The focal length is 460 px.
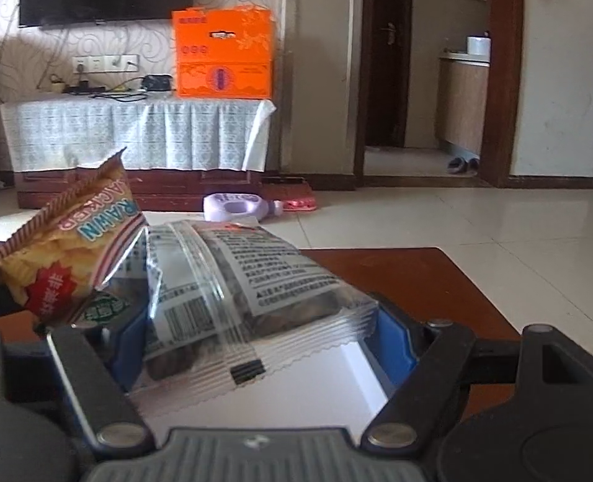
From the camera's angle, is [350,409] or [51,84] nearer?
[350,409]

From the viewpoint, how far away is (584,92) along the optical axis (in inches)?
107.54

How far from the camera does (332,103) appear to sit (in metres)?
2.529

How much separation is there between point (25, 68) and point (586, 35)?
375.9 cm

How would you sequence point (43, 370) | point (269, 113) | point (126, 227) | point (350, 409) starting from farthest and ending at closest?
point (269, 113)
point (350, 409)
point (126, 227)
point (43, 370)

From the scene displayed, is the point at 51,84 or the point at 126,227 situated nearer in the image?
the point at 126,227

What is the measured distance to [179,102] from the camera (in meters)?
1.980

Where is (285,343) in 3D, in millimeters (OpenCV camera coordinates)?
(-3, 30, 133)

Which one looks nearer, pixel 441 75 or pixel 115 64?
pixel 115 64

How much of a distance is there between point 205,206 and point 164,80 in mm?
804

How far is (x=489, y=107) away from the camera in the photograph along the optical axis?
9.556 feet

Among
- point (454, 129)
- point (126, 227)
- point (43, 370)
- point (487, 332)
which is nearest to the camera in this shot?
point (43, 370)

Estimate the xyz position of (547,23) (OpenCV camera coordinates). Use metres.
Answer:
(1.732, -1.399, 2.514)

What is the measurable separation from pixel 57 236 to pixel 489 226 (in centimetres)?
231.0

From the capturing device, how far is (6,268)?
186mm

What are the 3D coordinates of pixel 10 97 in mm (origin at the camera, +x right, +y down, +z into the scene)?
(-1722, -836, 2289)

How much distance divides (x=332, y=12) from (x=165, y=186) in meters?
1.320

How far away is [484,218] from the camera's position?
232.3 centimetres

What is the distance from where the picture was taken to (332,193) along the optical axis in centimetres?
264.8

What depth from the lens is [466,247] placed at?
195.9 centimetres

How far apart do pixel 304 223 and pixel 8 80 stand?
6.421 ft

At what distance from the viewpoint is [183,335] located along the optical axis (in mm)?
126

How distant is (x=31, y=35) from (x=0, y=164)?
2.690 feet
